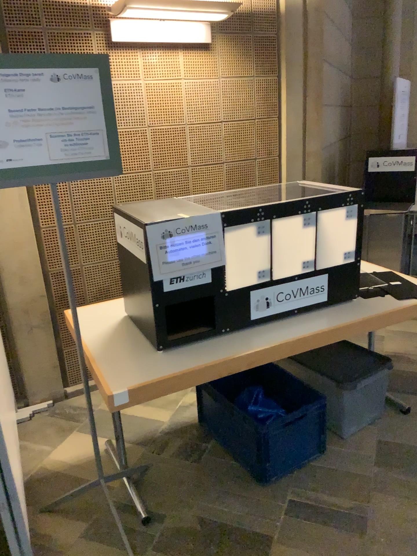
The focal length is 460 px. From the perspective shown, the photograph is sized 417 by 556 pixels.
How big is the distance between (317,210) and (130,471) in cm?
149

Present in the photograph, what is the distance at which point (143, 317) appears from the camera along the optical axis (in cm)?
189

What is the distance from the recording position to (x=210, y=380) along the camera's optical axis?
191 cm

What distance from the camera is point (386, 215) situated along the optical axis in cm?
408

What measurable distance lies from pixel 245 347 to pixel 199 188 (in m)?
1.47

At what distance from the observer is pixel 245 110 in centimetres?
301

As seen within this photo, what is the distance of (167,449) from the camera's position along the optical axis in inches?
92.7

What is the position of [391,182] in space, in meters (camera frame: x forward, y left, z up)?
(4.32, -1.71, 0.84)

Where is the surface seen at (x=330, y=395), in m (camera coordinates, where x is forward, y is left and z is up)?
(2.28, -0.60, -0.61)

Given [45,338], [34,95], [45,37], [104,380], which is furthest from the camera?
[45,338]

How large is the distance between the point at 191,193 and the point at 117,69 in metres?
0.84

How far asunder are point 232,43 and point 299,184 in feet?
3.82

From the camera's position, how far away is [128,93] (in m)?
2.61

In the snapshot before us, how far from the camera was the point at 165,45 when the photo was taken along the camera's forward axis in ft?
8.66

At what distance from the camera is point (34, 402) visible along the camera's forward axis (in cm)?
278

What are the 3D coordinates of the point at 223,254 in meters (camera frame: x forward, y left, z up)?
(1.81, -0.06, 0.07)

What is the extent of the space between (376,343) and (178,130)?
1.95 meters

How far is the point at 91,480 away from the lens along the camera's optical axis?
2168 millimetres

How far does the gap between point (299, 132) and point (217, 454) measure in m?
2.20

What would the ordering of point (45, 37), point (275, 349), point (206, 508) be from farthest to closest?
point (45, 37) → point (206, 508) → point (275, 349)

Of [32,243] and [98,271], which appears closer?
[32,243]
